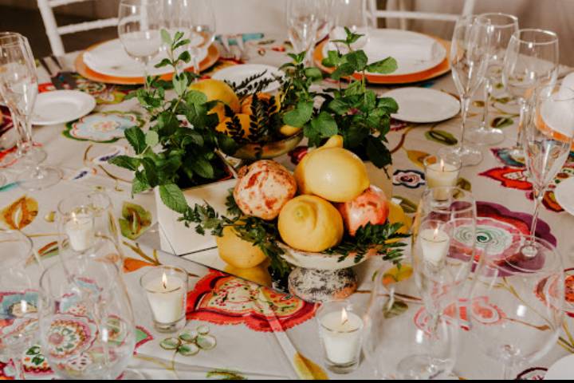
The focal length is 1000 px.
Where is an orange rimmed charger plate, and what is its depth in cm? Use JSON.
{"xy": [135, 80], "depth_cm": 195.6}
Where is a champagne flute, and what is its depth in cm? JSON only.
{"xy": [548, 140], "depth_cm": 140.9}
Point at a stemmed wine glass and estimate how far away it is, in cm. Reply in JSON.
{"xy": [468, 75], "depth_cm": 168.4}
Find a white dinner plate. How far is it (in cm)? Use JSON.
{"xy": [123, 62], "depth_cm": 204.1}
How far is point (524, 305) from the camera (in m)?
1.226
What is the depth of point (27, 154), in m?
1.689
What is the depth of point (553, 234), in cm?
148.0
